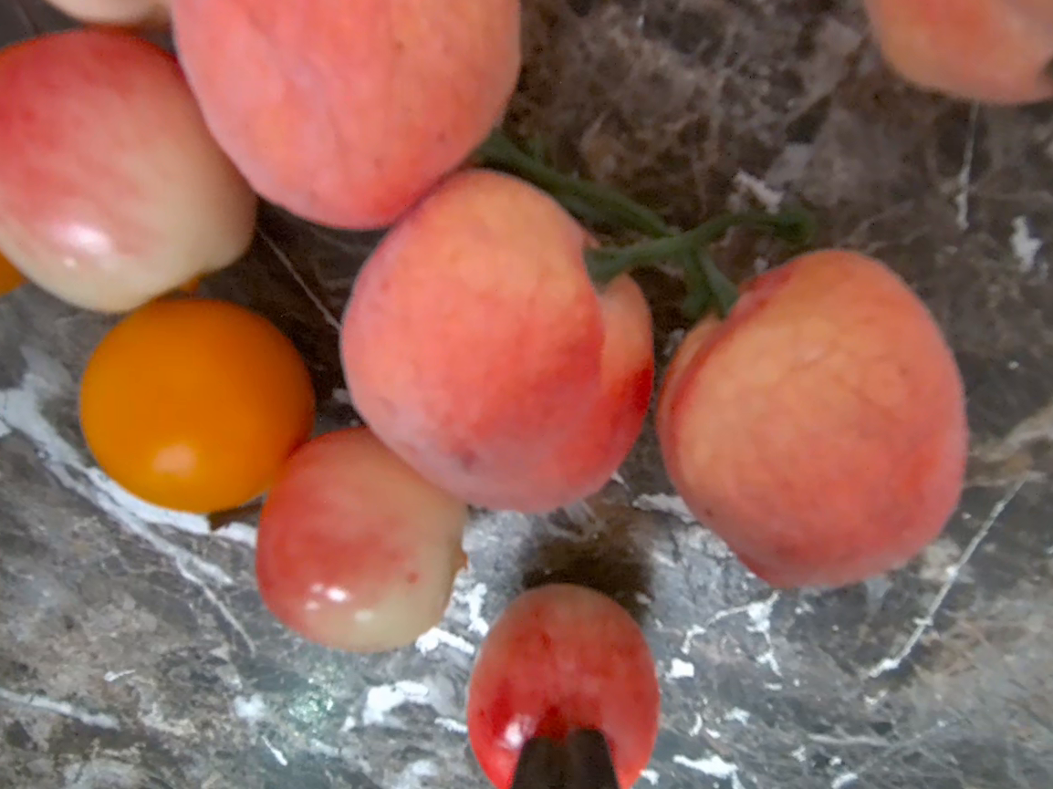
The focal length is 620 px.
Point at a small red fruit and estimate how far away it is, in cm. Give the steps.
Position in the image: (563, 675)
Edges: (469, 689), (658, 686)
Apparent size = √((658 − 469)² + (689 − 686)²) = 189 px
Physical size ≈ 3.3 cm
Depth = focal length × physical size ÷ apparent size = 620 × 3.3 ÷ 189 = 10.8 cm
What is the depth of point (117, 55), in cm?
7.8
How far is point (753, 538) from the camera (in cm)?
7.3
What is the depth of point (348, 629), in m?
0.10
